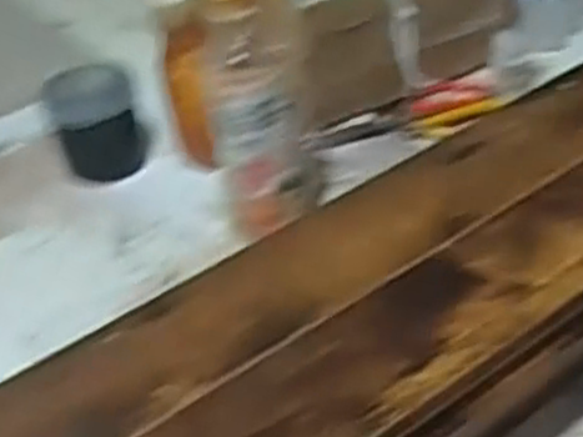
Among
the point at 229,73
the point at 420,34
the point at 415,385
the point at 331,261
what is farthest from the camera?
the point at 420,34

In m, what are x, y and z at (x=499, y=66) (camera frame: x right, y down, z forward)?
(0.200, -0.146, 0.913)

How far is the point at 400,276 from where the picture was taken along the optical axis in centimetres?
57.5

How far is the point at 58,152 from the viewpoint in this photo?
878 millimetres

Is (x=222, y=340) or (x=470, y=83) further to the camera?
(x=470, y=83)

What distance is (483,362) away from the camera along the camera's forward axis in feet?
1.707

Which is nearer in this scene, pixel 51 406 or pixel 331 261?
pixel 51 406

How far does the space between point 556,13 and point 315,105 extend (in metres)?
0.298

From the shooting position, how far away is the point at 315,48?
845 millimetres

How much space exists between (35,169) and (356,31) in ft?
1.024

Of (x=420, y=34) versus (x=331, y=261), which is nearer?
(x=331, y=261)

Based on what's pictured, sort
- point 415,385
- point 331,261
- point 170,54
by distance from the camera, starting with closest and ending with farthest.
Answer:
point 415,385 → point 331,261 → point 170,54

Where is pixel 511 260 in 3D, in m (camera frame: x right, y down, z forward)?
(0.132, 0.025, 0.570)

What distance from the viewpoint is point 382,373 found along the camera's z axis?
1.691 ft

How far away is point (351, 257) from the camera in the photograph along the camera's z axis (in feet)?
1.951

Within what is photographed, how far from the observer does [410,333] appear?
0.537m

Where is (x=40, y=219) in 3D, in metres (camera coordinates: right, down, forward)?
(-0.216, 0.001, 0.851)

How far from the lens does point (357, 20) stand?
33.93 inches

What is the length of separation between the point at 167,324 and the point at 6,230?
13.41 inches

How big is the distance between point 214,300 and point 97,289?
0.206m

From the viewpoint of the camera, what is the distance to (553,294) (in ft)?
1.769

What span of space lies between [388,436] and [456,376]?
0.052 metres

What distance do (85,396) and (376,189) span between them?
0.238 m
